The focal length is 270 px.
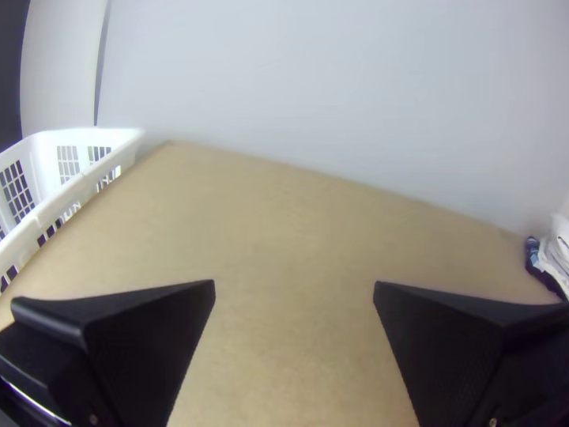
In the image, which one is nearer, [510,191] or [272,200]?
[272,200]

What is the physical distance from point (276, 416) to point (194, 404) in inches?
2.42

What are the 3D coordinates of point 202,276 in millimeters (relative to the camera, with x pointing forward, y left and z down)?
(264, 84, 64)

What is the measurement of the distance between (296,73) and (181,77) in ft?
1.063

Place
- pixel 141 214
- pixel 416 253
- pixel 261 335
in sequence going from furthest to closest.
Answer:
pixel 416 253
pixel 141 214
pixel 261 335

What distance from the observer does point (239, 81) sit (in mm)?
655

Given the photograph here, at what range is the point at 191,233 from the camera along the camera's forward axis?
31.6 cm

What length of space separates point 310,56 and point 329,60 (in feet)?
0.153

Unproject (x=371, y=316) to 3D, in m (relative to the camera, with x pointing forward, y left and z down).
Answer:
(0.266, -0.092, 0.110)

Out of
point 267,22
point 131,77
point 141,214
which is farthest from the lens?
point 131,77

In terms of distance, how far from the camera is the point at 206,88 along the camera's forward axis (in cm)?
67.4

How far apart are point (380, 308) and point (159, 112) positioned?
2.686 feet

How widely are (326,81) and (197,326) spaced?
67.5cm

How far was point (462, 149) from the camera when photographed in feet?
2.187

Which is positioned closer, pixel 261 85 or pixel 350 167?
pixel 261 85

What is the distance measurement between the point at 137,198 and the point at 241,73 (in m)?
0.466

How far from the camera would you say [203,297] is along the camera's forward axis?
0.314 ft

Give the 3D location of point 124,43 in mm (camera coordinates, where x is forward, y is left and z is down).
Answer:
(609, 495, -524)

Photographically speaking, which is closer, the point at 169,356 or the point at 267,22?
the point at 169,356

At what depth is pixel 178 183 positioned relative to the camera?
0.407 meters

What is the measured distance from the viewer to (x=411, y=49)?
21.76 inches

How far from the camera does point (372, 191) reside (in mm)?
565

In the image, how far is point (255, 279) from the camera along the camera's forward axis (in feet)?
0.915
